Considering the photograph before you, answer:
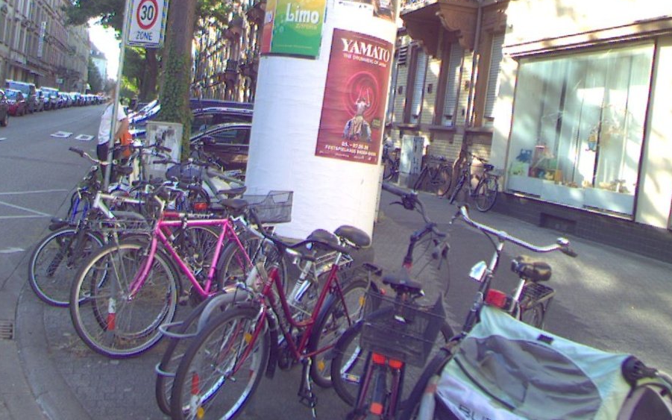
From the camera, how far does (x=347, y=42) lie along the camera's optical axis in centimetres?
704

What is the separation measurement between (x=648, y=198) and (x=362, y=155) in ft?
19.3

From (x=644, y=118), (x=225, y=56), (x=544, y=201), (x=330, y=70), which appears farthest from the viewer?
(x=225, y=56)

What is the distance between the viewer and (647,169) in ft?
36.9

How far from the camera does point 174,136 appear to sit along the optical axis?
10829mm

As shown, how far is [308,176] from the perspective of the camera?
714cm

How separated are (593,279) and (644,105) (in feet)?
14.6

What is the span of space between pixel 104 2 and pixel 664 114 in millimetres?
26964

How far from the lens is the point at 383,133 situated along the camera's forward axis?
758 cm

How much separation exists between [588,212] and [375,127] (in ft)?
21.3

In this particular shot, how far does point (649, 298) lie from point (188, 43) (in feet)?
26.9

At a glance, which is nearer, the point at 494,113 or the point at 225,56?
the point at 494,113

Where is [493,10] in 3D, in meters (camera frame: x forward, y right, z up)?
(16.77, 3.61, 4.44)

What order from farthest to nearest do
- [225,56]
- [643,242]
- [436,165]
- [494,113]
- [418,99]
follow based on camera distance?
1. [225,56]
2. [418,99]
3. [436,165]
4. [494,113]
5. [643,242]

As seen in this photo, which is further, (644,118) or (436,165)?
(436,165)

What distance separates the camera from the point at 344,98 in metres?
7.08

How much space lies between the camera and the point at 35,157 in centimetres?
1880

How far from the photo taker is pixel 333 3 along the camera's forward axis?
698 cm

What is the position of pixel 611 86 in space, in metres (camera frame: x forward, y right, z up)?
(13.09, 4.86, 2.13)

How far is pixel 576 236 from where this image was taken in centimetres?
1294

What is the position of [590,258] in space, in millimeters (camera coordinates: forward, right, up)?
(10556, 3557, -631)

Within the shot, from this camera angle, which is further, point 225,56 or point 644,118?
point 225,56

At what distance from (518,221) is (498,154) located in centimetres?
175
